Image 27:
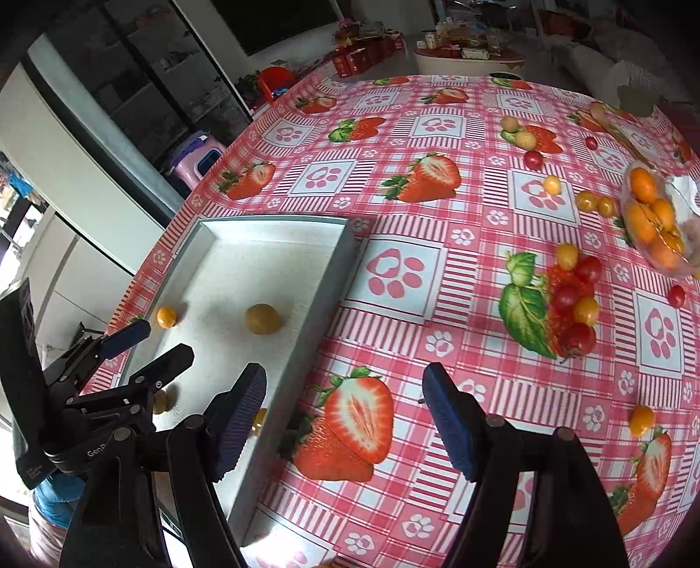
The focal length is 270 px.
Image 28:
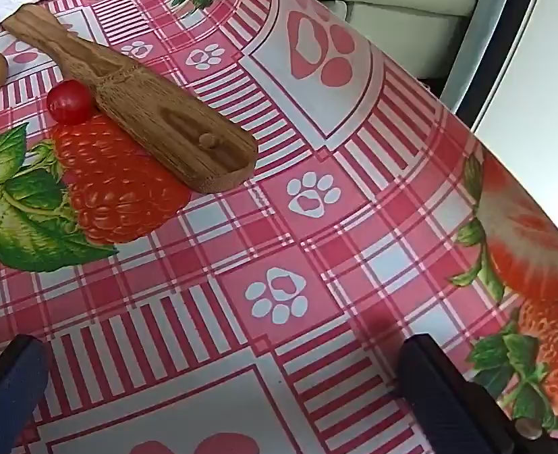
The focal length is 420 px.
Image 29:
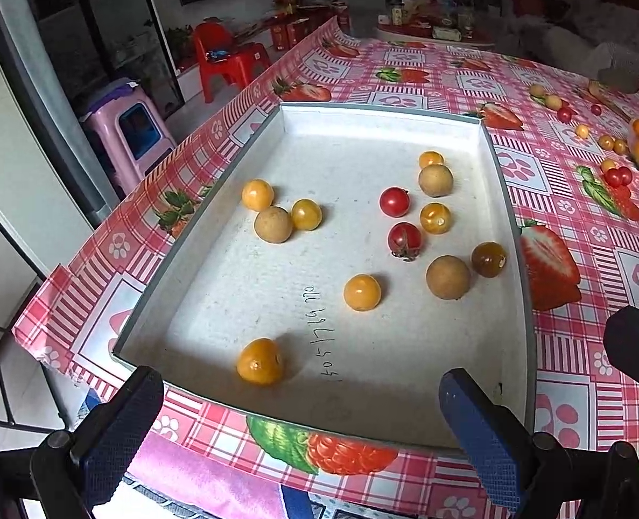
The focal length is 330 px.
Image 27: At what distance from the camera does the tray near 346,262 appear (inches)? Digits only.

8.4

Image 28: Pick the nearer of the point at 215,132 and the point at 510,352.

point at 510,352

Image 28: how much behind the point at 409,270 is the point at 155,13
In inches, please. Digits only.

3.4

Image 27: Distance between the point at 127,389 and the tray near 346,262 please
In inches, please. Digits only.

7.2

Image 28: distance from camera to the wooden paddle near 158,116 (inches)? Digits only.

6.0

